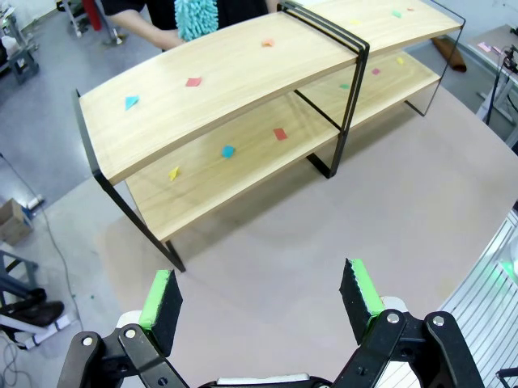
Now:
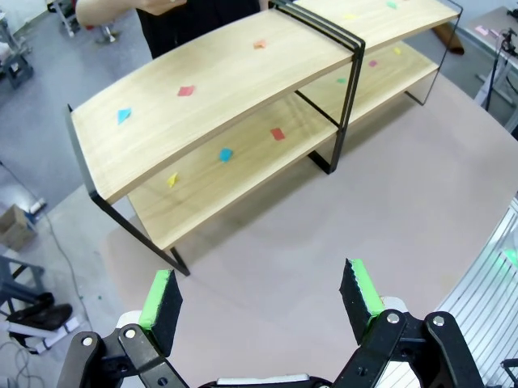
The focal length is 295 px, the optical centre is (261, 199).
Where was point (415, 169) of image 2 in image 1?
[414, 177]
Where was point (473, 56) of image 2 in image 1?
[475, 73]
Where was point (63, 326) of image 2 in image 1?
[54, 324]
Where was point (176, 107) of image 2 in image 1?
[184, 96]
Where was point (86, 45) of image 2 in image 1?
[92, 46]
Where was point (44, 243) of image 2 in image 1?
[39, 239]
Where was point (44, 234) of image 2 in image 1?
[40, 230]
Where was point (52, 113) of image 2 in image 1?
[55, 111]
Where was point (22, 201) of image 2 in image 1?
[20, 196]
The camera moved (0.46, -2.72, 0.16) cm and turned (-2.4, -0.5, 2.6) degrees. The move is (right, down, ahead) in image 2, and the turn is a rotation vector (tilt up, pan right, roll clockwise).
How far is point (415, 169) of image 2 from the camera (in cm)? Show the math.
Match in image 1: (414, 177)
Lens distortion: too large to triangulate
Estimated depth ~ 68.1 cm
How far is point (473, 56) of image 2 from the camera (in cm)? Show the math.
Match in image 1: (475, 73)
Lens distortion: too large to triangulate
Estimated depth ~ 212.8 cm
